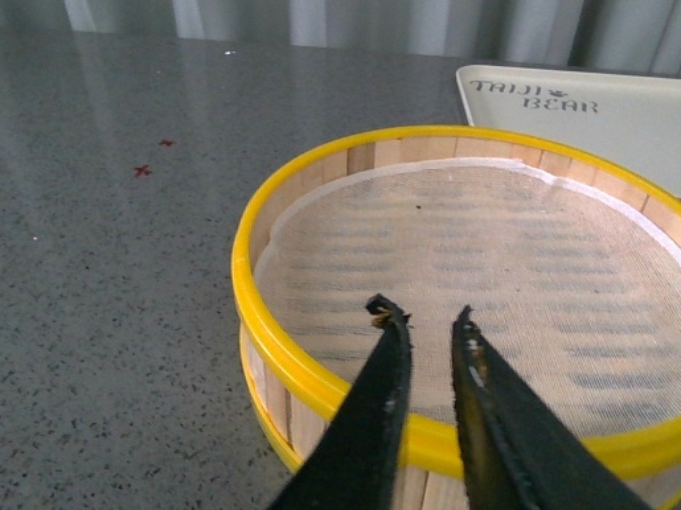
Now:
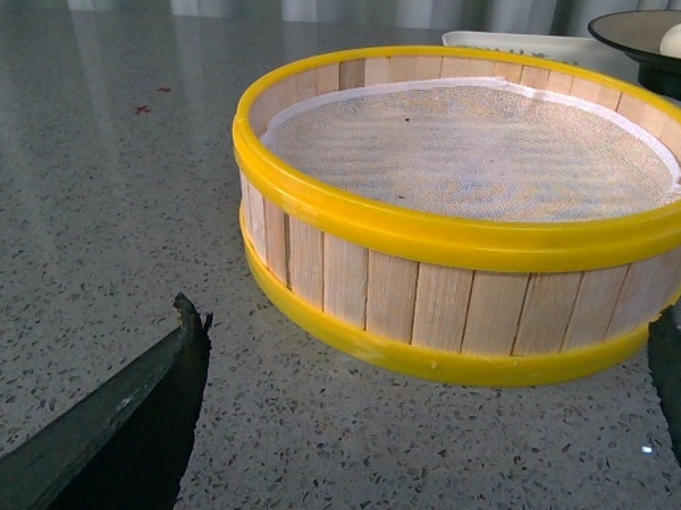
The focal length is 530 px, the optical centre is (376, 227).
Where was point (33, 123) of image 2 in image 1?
[30, 190]
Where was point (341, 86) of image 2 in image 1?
[350, 171]
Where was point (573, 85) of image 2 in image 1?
[596, 176]
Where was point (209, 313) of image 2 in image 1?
[206, 463]
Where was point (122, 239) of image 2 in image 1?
[117, 356]
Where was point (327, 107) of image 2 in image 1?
[334, 196]
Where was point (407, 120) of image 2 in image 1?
[419, 208]
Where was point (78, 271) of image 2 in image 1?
[70, 401]
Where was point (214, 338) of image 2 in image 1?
[211, 499]
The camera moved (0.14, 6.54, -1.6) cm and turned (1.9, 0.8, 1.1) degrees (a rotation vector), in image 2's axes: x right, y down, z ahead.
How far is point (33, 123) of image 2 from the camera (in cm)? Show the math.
Same point in image 1: (30, 190)
Lens distortion: small
With the camera's turn undone = (30, 190) rotated by (-1.9, -0.8, -1.1) degrees = (19, 214)
Shift in y = 214 - 123 = 91 px
Pixels from centre = 214 - 227 = -13 px
Depth = (focal length · move down - pixels from centre · move ahead) / shift = (530 · 6.54 - (-13) · (-1.6)) / 91 = (3466.2 - 20.8) / 91 = 3445.4 / 91 = 37.9 cm
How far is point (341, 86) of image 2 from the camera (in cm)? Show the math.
Same point in image 1: (350, 171)
Lens distortion: small
With the camera's turn undone = (350, 171) rotated by (-1.9, -0.8, -1.1) degrees = (342, 189)
Shift in y = 189 - 86 = 103 px
Pixels from centre = 189 - 227 = -38 px
Depth = (focal length · move down - pixels from centre · move ahead) / shift = (530 · 6.54 - (-38) · (-1.6)) / 103 = (3466.2 - 60.8) / 103 = 3405.4 / 103 = 33.1 cm
